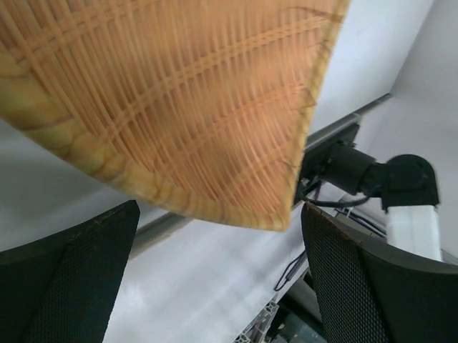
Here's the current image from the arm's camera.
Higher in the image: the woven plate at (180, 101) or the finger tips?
The woven plate at (180, 101).
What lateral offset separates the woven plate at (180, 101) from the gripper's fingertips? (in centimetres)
2.0 centimetres left.
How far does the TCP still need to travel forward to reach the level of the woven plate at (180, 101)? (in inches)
1.7 inches.
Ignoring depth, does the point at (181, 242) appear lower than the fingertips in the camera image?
Yes.
